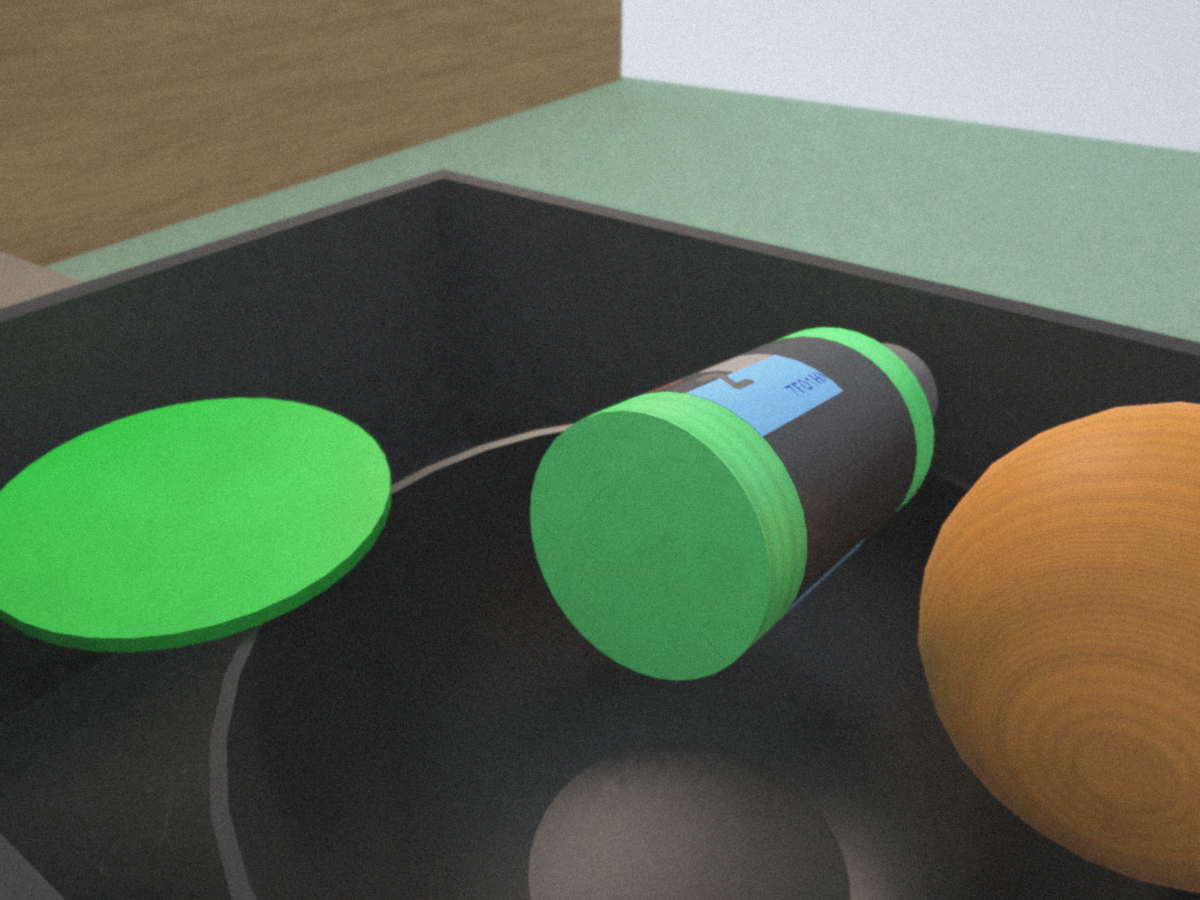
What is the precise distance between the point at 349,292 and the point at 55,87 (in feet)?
9.121

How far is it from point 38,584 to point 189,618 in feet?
0.125

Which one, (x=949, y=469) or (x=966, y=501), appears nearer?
(x=966, y=501)

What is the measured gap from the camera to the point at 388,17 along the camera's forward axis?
3.512 metres

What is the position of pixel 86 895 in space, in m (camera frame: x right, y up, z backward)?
(-0.129, -0.112, -0.238)

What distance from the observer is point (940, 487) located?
0.259 meters

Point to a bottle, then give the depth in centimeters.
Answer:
(728, 495), 15.8 centimeters

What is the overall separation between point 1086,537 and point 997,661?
2.3 centimetres

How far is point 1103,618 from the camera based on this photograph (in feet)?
0.425

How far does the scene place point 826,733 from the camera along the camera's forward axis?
271 millimetres

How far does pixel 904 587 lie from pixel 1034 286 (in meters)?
2.618

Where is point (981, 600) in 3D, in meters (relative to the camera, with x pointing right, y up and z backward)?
(0.058, -0.023, -0.145)

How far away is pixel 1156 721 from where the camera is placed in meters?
0.126

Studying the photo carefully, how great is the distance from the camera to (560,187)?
3356 mm

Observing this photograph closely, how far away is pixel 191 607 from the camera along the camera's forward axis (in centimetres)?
20.5

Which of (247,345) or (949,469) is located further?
(247,345)

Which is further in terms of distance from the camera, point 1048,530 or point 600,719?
point 600,719

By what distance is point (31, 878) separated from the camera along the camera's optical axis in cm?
11.4
